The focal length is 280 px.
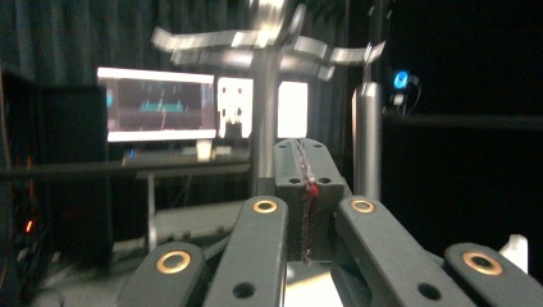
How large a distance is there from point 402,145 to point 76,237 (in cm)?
196.0

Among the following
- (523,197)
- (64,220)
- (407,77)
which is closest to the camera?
(523,197)

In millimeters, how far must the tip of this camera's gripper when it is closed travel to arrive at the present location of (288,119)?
1754

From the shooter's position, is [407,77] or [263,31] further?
[407,77]

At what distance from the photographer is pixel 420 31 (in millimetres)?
1319

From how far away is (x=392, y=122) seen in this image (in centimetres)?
142.4

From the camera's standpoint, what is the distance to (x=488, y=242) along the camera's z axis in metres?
1.099

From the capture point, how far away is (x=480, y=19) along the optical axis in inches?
43.11

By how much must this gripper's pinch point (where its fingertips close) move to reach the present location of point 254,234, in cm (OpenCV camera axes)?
(-1.4, 1.6, -4.8)

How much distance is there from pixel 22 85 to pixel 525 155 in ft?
7.744

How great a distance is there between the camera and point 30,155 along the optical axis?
1584mm

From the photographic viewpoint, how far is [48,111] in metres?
1.573

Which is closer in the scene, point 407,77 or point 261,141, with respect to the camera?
point 261,141

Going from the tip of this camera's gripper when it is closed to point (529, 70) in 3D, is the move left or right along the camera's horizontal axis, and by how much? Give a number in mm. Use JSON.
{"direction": "right", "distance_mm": 893}

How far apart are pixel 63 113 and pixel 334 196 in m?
1.890

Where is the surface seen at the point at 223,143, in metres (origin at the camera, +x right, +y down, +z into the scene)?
(-0.304, -0.062, 1.752)

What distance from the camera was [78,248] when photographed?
167.5cm

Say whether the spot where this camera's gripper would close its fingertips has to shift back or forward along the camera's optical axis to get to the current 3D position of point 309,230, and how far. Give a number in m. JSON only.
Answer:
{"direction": "back", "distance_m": 0.025}

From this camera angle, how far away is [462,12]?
3.780 ft

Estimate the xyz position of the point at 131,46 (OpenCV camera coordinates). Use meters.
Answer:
(-0.930, -0.710, 1.829)

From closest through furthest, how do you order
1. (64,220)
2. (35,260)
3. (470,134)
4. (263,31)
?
1. (263,31)
2. (470,134)
3. (35,260)
4. (64,220)

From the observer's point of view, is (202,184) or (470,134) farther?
(202,184)

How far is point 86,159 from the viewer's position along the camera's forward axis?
5.036 ft

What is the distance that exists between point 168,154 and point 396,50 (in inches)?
51.92

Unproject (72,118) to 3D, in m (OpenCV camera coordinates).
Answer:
(-1.103, -0.196, 1.525)

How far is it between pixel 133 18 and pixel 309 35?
54.29 inches

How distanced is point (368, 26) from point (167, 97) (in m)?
1.180
